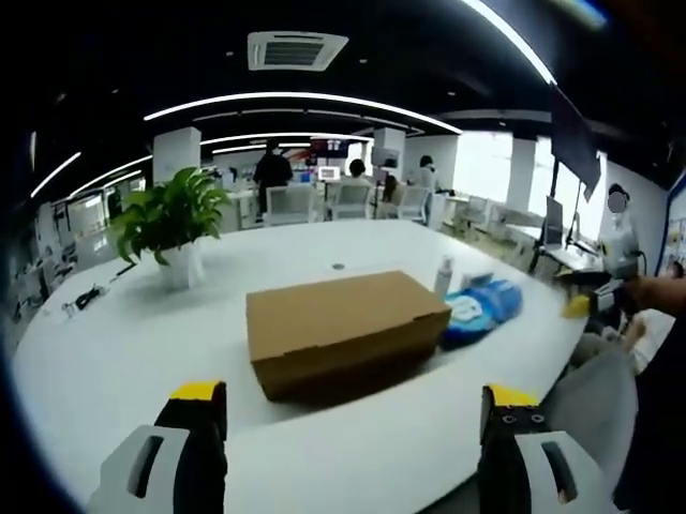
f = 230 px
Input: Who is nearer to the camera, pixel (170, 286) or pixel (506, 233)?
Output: Pixel (170, 286)
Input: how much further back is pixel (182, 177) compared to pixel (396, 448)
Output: Around 7.1 inches
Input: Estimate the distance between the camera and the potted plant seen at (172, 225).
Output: Around 16.2 inches
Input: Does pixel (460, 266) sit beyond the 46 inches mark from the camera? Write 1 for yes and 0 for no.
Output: 0
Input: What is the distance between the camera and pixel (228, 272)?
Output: Around 24.2 inches
